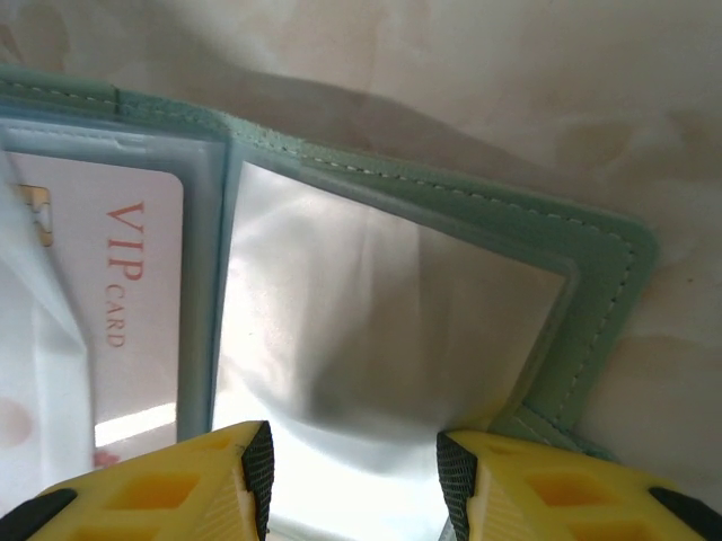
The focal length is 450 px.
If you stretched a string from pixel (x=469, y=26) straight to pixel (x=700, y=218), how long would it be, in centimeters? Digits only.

4.4

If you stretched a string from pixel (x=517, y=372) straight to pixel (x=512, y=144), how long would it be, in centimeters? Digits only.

4.1

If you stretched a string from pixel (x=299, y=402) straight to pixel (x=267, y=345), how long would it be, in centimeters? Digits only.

1.7

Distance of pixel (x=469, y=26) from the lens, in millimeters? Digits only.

68

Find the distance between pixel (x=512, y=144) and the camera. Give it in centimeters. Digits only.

7.1

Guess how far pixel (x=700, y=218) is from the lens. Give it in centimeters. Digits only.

6.1

